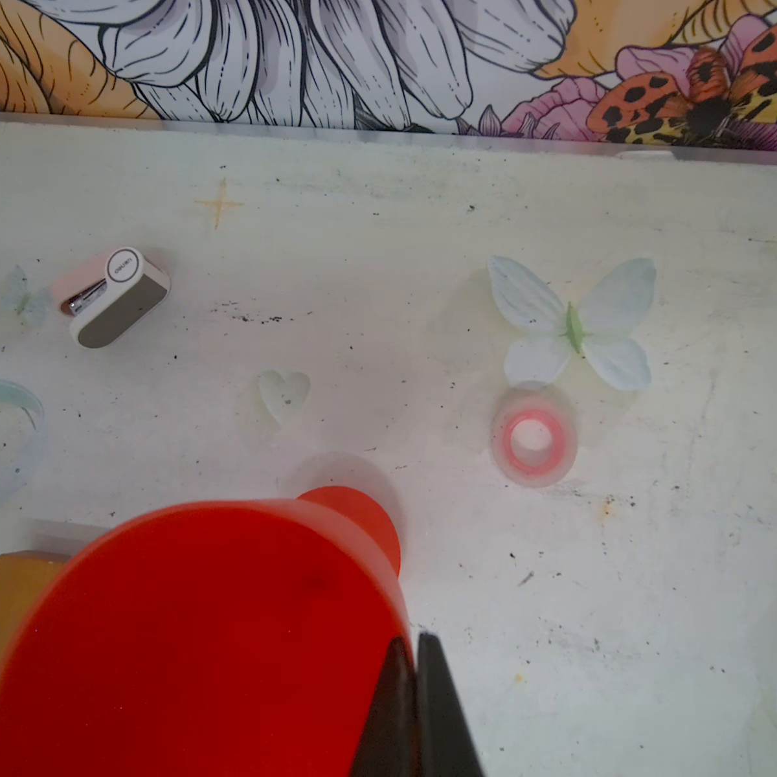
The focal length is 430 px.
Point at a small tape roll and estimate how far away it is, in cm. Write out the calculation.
Position in the image: (531, 467)
Opposite edges: (491, 439), (576, 439)
Apparent size = 576 - 491 = 85 px
Physical size ≈ 5.0 cm
Distance from the camera = focal length * physical size / apparent size = 430 * 5.0 / 85 = 25.3 cm
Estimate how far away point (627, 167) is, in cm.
28.7
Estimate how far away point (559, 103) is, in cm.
28.6
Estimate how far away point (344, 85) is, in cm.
29.0
